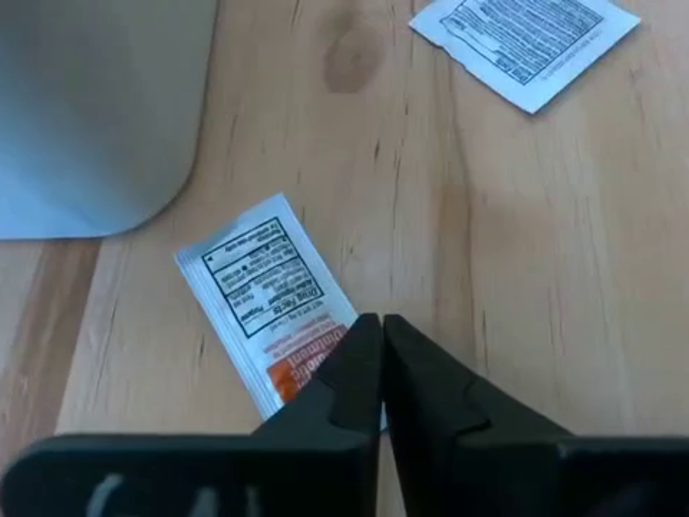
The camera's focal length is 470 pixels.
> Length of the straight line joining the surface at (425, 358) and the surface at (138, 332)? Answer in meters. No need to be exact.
Approx. 0.09 meters
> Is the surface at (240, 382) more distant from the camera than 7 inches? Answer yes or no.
No
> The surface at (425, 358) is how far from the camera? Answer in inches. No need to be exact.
Approx. 3 inches
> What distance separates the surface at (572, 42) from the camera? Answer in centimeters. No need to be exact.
Approx. 15 centimeters
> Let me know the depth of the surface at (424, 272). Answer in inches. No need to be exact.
Approx. 5 inches
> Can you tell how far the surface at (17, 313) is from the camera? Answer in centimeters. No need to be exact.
Approx. 14 centimeters
